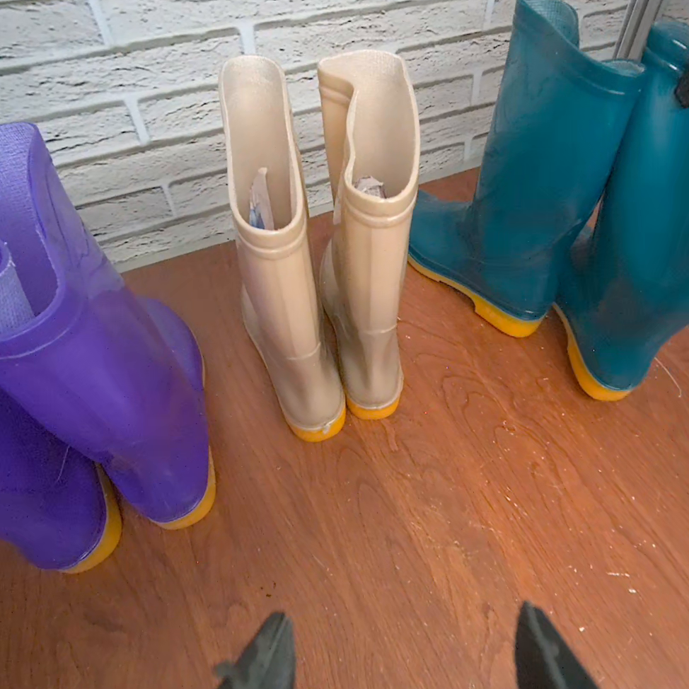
Which direction, left or right, aligns the end effector with the purple boot @ [90, 353]? I'm going with left.
How big is the gap between the gripper tips and the beige boot @ [279, 303] in inches? roughly 8.6 inches
Still short of the purple boot @ [90, 353] after the jaws advance 10 inches straight ahead? (yes/no) no
